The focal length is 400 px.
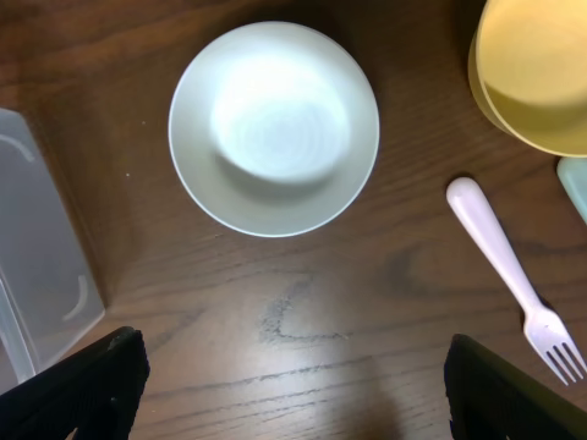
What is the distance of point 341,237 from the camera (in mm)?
278

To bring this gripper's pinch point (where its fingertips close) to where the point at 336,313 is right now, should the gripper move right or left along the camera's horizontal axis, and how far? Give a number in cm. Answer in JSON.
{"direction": "right", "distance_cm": 3.2}

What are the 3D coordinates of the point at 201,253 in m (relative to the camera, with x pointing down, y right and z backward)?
(0.024, -0.067, -0.287)

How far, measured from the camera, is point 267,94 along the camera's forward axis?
0.263 metres

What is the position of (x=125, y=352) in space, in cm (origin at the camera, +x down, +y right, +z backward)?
(2.8, -3.6, -8.5)

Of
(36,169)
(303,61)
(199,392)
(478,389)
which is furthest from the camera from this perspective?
(199,392)

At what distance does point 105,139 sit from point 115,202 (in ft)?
0.146

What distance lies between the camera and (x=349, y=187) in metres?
0.238

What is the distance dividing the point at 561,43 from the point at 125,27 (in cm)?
28.3

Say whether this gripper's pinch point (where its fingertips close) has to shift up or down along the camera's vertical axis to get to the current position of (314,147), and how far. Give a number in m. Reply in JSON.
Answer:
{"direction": "up", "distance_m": 0.083}

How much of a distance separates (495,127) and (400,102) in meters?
0.065

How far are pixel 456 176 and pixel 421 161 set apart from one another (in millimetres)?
26

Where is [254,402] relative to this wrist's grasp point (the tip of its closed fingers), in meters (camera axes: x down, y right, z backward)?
(0.105, -0.029, -0.208)

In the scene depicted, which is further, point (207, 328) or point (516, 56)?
point (207, 328)

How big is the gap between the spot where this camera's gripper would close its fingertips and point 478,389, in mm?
41

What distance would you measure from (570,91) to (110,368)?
296 millimetres

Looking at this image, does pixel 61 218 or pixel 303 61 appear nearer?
pixel 303 61

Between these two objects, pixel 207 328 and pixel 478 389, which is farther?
pixel 207 328

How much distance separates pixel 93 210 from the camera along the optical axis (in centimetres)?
28.7

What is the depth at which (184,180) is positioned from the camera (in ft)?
0.749

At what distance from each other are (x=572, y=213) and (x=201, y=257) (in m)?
0.257

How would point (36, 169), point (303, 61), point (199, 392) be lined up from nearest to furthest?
point (303, 61)
point (36, 169)
point (199, 392)

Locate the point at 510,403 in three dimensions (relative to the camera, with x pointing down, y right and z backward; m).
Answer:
(0.031, 0.036, -0.067)

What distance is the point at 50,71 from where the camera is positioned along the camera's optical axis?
0.895ft

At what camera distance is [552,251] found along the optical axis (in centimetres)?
27.0

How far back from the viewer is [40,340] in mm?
212

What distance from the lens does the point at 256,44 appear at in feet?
0.754
